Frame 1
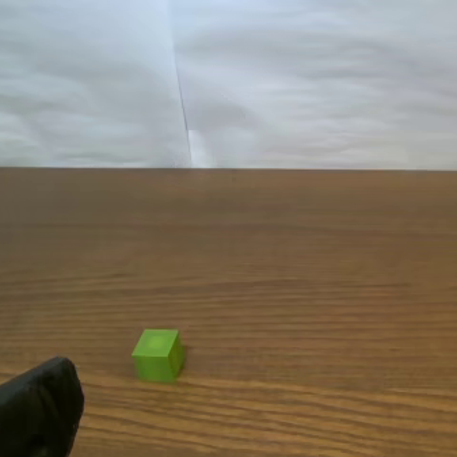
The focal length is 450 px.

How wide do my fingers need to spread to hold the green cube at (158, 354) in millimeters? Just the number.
36
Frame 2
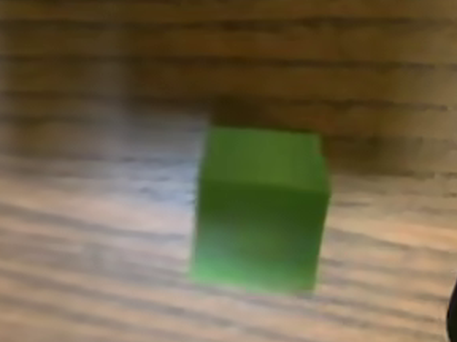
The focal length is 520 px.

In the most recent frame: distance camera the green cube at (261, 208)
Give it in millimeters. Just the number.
105
